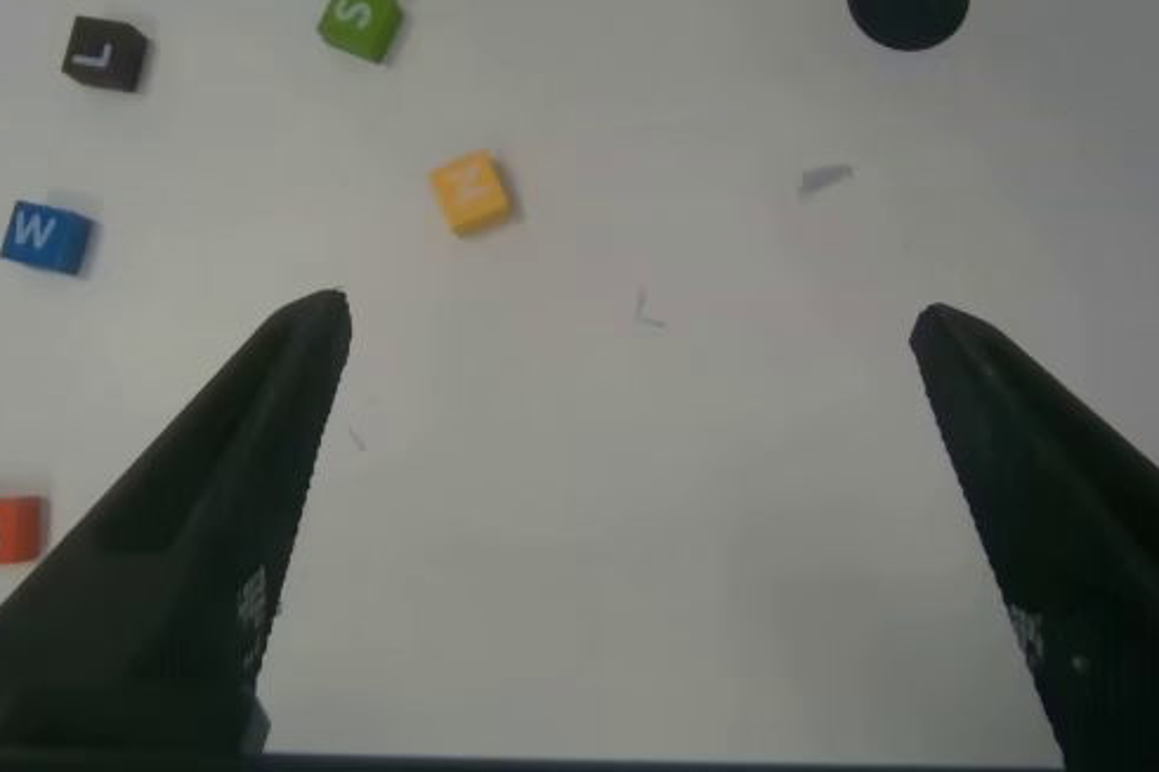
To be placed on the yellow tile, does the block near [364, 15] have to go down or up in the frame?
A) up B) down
B
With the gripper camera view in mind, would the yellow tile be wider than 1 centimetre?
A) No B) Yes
B
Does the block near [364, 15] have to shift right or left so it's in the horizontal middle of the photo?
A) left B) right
B
